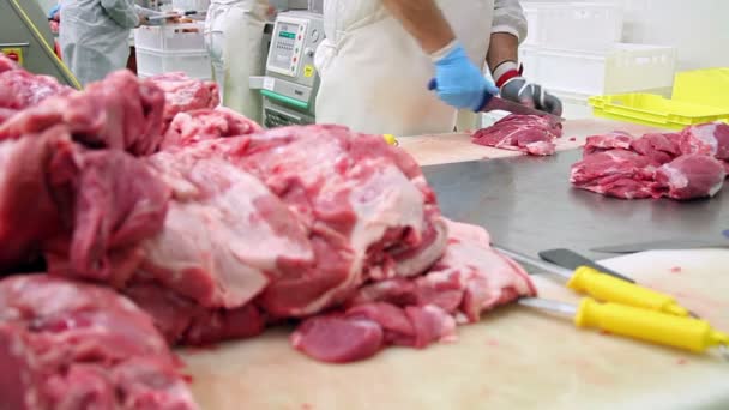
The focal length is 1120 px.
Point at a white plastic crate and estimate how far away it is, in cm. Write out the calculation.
Pixel: (602, 68)
Opposite edges: (524, 68), (674, 68)
Apparent size = 674 - 524 = 150 px
Actual size ≈ 57.2 cm
Distance = focal length · actual size / apparent size = 1120 · 57.2 / 150 = 427.1 cm
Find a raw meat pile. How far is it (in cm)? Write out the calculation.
Pixel: (656, 163)
Opposite edges: (572, 170), (728, 157)
Apparent size = √((728 - 572)² + (170 - 157)²) = 157 px
Actual size ≈ 41.7 cm
Distance = focal length · actual size / apparent size = 1120 · 41.7 / 157 = 297.5 cm
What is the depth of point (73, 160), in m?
1.978
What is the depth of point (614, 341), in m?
2.201
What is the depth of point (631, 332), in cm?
219.1
